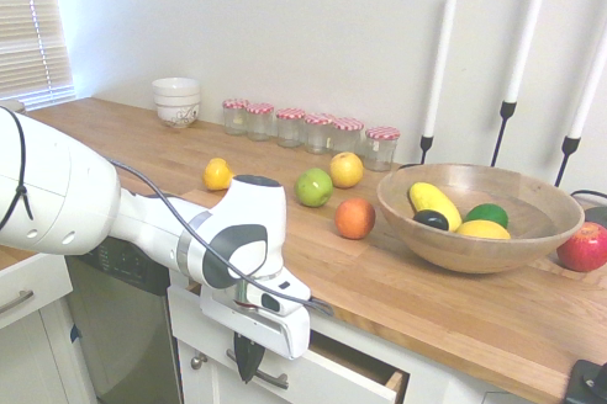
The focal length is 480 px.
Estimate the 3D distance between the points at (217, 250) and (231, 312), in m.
0.209
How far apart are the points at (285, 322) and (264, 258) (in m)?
0.102
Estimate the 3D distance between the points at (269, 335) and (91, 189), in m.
0.392
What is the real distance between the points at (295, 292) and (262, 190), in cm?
15.4
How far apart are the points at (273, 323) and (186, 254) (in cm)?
18.7
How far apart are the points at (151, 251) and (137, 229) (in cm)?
3.8
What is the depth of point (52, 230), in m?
0.390
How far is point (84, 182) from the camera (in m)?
0.393
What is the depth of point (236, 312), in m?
0.749
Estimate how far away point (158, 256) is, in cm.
63.7
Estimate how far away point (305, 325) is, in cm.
68.5
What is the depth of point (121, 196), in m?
0.439
